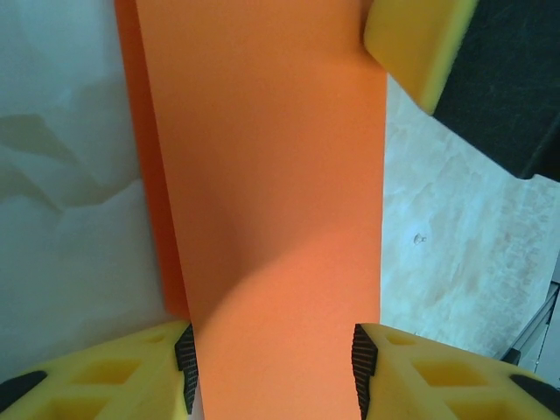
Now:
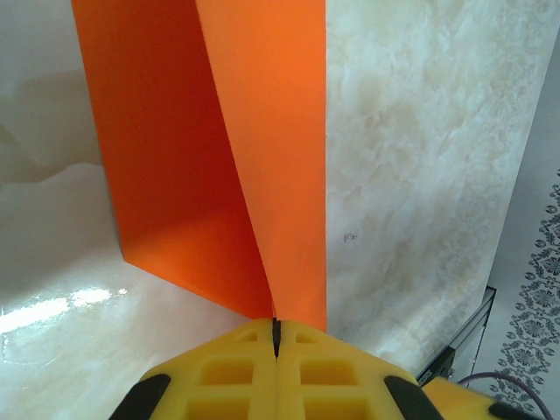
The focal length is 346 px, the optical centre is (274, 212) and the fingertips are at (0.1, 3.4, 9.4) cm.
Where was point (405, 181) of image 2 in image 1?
[475, 173]
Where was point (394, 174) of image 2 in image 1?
[464, 166]
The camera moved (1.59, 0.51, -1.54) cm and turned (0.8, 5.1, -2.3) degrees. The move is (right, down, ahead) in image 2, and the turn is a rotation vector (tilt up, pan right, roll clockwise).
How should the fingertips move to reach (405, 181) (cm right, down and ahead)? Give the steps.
In image 1: (475, 173)
Lens distortion: small
Without the rotation = (475, 173) rotated by (-0.8, -5.1, 2.3) degrees = (437, 187)
Disparity in x = 437 - 405 = 32 px
Pixels from centre = 437 - 274 = 163 px
Depth = (focal length * move right - pixels from centre * move ahead) / disparity = (346 * 1.59 - 163 * (-1.54)) / 32 = (550.14 - (-251.02)) / 32 = 801.16 / 32 = 25.0 cm
Right of the camera = (x - centre x) * depth / focal length = (405 - 274) * 25.0 / 346 = 9.5 cm
Down from the camera = (y - centre y) * depth / focal length = (181 - 212) * 25.0 / 346 = -2.2 cm
Offset = (right, down, depth) - fingertips = (9.5, -2.2, 25.0) - (0.1, 3.4, 9.4) = (9.4, -5.6, 15.6) cm
Would the fingertips close on that exact spot? no
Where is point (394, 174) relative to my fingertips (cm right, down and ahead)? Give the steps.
In image 1: (464, 166)
Lens distortion: small
Without the rotation = (464, 166) rotated by (-0.8, -5.1, 2.3) degrees = (427, 179)
Disparity in x = 427 - 394 = 33 px
Pixels from centre = 427 - 274 = 153 px
Depth = (focal length * move right - pixels from centre * move ahead) / disparity = (346 * 1.59 - 153 * (-1.54)) / 33 = (550.14 - (-235.62)) / 33 = 785.76 / 33 = 23.8 cm
Right of the camera = (x - centre x) * depth / focal length = (394 - 274) * 23.8 / 346 = 8.3 cm
Down from the camera = (y - centre y) * depth / focal length = (174 - 212) * 23.8 / 346 = -2.6 cm
Offset = (right, down, depth) - fingertips = (8.3, -2.6, 23.8) - (0.1, 3.4, 9.4) = (8.2, -6.0, 14.4) cm
Would the fingertips close on that exact spot? no
